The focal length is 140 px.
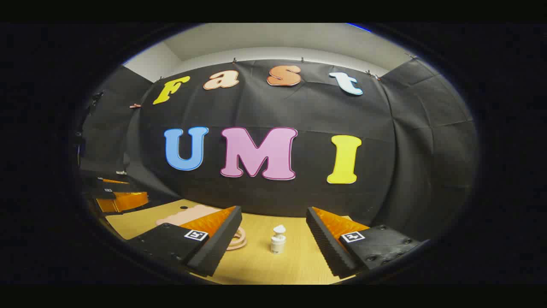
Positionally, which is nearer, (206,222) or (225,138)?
(206,222)

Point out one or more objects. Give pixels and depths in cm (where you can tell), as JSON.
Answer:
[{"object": "white pump bottle", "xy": [277, 239], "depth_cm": 32.0}, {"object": "suitcase", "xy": [192, 216]}]

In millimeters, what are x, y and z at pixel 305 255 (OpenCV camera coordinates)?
(112, 402, 362)

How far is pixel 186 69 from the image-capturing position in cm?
63.8

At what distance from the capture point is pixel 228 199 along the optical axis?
65.3 cm

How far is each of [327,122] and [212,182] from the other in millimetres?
664

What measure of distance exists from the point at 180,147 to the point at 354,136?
0.923m

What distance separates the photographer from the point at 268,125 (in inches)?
24.04

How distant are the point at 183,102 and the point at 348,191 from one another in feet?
3.583

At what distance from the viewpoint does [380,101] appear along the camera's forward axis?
0.580 m

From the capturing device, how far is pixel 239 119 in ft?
2.032

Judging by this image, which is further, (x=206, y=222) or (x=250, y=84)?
(x=250, y=84)

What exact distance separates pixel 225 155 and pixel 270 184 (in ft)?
0.860

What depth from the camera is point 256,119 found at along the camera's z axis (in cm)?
61.4

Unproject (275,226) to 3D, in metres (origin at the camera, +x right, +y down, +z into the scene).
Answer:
(0.006, 0.386, 0.590)

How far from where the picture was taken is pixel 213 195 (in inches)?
25.89

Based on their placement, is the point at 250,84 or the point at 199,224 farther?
the point at 250,84

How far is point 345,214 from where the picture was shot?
1.990ft
